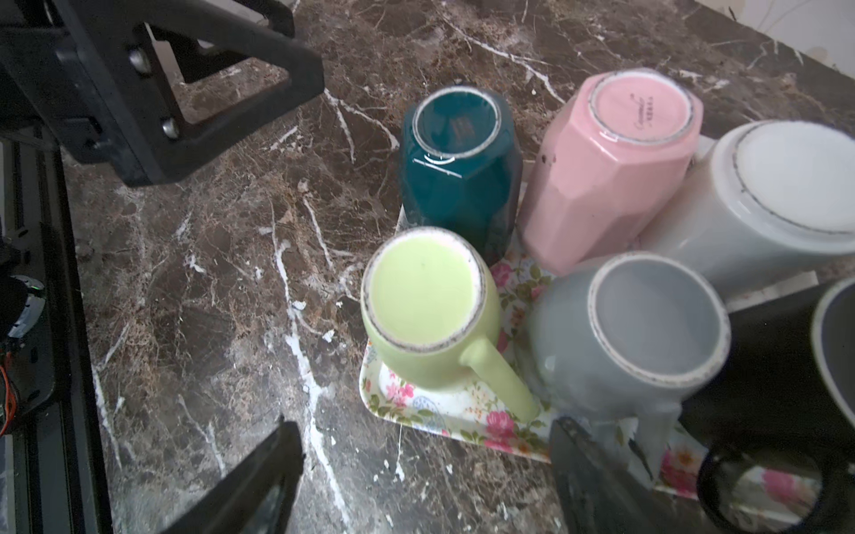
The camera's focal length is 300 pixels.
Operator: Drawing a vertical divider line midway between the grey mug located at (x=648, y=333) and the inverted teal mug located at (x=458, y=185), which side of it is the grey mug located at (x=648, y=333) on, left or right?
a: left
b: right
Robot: b
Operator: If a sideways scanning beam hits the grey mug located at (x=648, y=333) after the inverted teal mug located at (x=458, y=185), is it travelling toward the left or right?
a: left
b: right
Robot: b
